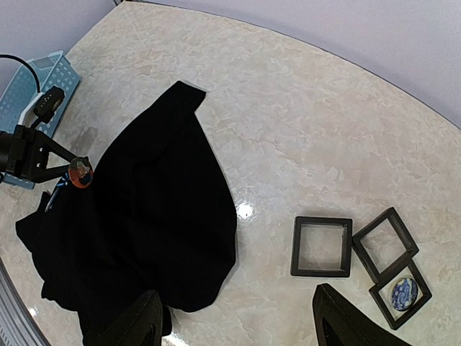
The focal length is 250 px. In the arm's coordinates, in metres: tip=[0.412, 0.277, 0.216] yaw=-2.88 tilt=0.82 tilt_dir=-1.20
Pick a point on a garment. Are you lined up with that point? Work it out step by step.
Garment: at (153, 223)
Where the gripper would land if lowered vertically: (254, 279)
Offset right in the image ≈ -0.122 m
Offset up in the image ≈ 0.067 m
Image right, in the arm's axes = (cos(yaw), sin(yaw)) = (cos(-2.88), sin(-2.88)) = (-0.966, -0.259)
Image up, in the arm's axes = (-sin(yaw), cos(yaw)) = (0.259, -0.966)
Move = offset right × image right + offset up × image up = -0.122 × (-0.966, -0.259) + 0.067 × (0.259, -0.966) = (0.135, -0.033) m
Target = tip + move = (0.412, 0.277) + (0.135, -0.033) = (0.547, 0.244) m
Length of the move = √(0.135² + (-0.033)²) = 0.139 m
Lined up (within 0.02 m)? 0.139 ≥ 0.02, so no
